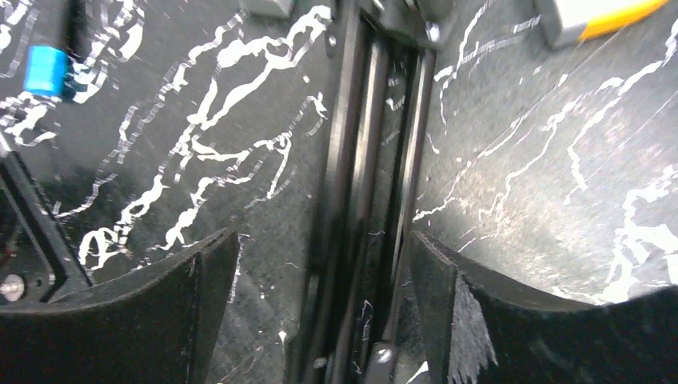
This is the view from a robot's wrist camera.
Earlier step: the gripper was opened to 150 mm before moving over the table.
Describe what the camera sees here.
A long, shiny black object made of several thin rods lies on a dark, white-veined surface that looks like marble, between two dark gripper fingers. Parts of other objects show around the edges, including something with a bright blue end at the upper left and a white and yellow item at the upper right.
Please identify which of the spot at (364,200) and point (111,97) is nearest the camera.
The nearer to the camera, of the spot at (364,200) and point (111,97), is the spot at (364,200).
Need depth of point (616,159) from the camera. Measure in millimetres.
Point (616,159) lies at roughly 158 millimetres from the camera.
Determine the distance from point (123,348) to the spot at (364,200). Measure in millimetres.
The vector from point (123,348) to the spot at (364,200) has a length of 128 millimetres.
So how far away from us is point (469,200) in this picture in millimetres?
The scene depth at point (469,200) is 176 millimetres.
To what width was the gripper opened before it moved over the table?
The gripper was opened to 150 mm.
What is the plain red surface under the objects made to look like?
The surface isn't plain red; it is dark with white veins, like marble.
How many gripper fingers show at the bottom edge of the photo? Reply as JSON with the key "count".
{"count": 2}
